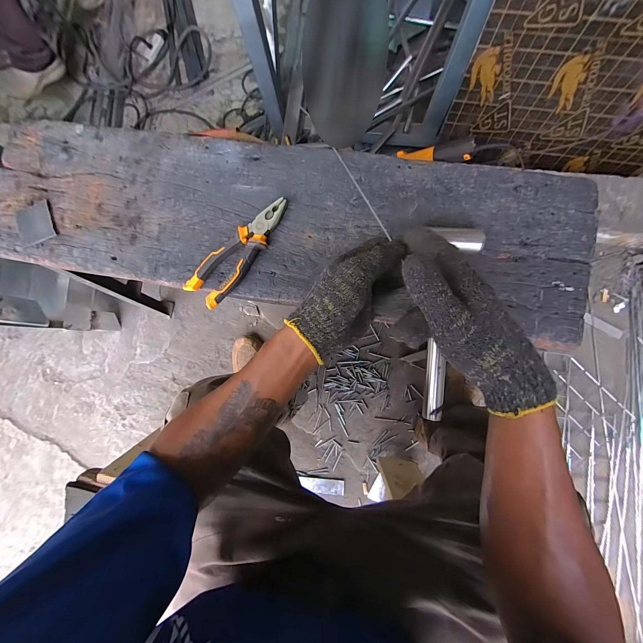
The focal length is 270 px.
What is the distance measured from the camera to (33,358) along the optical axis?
2.842ft

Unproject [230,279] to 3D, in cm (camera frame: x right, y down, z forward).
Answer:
(-13.2, -6.2, 39.4)

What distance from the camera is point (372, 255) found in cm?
27.2

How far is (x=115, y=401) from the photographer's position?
0.84 meters

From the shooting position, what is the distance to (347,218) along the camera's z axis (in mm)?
408

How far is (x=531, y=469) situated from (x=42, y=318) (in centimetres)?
94.9

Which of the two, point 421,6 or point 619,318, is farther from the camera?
point 421,6

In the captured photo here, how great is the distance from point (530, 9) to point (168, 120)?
131.1 centimetres

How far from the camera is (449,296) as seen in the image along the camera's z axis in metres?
0.22

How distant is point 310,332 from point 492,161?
852mm

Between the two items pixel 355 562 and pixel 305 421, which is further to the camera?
pixel 305 421

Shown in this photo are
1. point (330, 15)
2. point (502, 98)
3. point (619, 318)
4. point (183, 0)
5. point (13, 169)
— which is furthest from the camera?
point (183, 0)

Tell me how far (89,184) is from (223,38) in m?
1.31

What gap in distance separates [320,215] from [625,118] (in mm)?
787

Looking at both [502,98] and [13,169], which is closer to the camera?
[13,169]

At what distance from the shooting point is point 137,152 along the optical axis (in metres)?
0.45

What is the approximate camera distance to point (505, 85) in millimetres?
598

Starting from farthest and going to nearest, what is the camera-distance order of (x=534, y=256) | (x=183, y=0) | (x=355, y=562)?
(x=183, y=0) → (x=534, y=256) → (x=355, y=562)

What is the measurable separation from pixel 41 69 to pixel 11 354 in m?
1.12

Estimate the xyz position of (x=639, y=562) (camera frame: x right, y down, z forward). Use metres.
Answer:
(0.805, 0.612, 0.686)

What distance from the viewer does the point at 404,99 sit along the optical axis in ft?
2.90

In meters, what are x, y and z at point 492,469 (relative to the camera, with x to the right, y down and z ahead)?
(0.157, 0.136, 0.249)

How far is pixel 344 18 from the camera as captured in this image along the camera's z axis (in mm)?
946
